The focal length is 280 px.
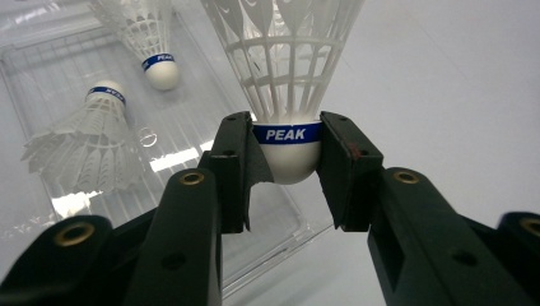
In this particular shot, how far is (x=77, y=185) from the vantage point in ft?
0.638

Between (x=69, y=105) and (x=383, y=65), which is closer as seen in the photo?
(x=69, y=105)

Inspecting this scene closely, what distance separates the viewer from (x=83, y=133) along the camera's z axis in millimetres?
151

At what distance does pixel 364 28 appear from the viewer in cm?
30.9

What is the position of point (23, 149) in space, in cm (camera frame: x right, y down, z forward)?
(-18.2, -0.3, 20.2)

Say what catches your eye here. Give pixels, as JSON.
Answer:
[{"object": "shuttlecock", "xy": [285, 77]}, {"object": "clear tray", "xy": [57, 70]}]

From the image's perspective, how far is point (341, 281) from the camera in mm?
205

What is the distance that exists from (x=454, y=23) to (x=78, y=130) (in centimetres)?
40.8

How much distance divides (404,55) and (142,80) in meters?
0.271

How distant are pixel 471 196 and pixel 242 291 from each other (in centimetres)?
21.9

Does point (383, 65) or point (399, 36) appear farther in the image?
point (399, 36)

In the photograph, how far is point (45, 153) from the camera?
0.175 metres

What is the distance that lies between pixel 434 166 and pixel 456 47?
16.4cm

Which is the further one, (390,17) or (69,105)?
(390,17)

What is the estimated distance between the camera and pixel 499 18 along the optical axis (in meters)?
0.356

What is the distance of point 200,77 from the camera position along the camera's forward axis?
250mm

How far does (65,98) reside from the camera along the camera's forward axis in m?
0.221

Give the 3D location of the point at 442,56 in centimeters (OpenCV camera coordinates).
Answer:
(19.6, -11.0, 31.2)
